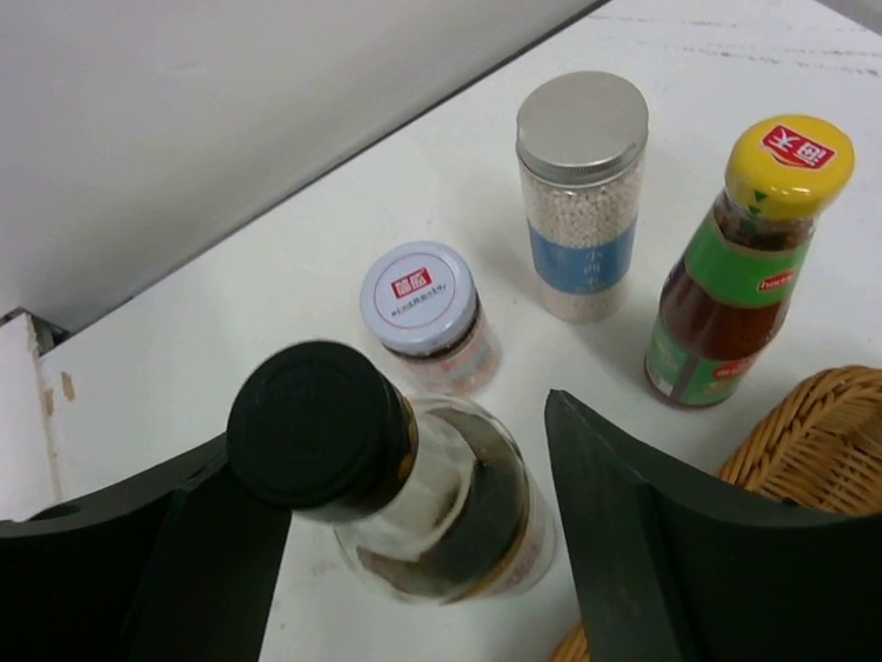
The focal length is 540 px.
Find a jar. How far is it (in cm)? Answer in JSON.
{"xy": [583, 124], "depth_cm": 23.4}
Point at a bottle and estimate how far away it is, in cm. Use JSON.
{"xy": [724, 304], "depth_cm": 21.0}
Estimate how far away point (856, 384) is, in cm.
24.6
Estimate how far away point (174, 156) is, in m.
0.449
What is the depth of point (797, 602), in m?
0.048
